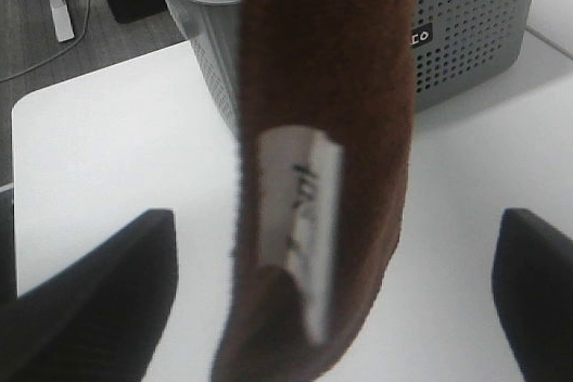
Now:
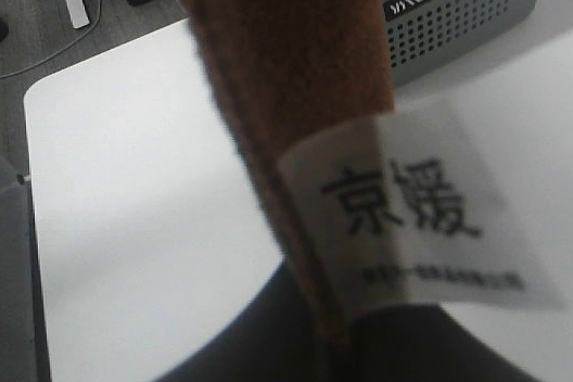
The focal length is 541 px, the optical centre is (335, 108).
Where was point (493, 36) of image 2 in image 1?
[477, 82]
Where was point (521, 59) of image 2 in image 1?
[503, 105]
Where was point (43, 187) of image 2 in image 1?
[26, 201]
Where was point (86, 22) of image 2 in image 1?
[71, 35]
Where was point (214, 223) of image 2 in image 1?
[197, 247]
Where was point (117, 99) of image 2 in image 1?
[107, 117]
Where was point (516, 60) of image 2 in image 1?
[498, 106]
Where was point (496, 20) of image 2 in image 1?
[481, 67]
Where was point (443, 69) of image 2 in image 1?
[429, 110]
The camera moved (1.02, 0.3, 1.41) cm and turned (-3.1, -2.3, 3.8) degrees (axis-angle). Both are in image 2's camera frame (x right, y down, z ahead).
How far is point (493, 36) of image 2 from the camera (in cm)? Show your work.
Match in image 1: (477, 82)
Lens distortion: small
Corrected for the turn = (477, 82) rotated by (3.1, 2.3, -3.8) degrees = (498, 42)
Disparity in y = 42 − 36 = 6 px, too small to triangulate
Depth by eye ≈ 50.0 cm
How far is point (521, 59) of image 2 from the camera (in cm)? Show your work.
Match in image 1: (503, 105)
Lens distortion: small
Corrected for the turn = (503, 105) rotated by (3.1, 2.3, -3.8) degrees = (526, 63)
Disparity in x = 526 − 521 = 5 px, too small to triangulate
Depth by eye ≈ 48.1 cm
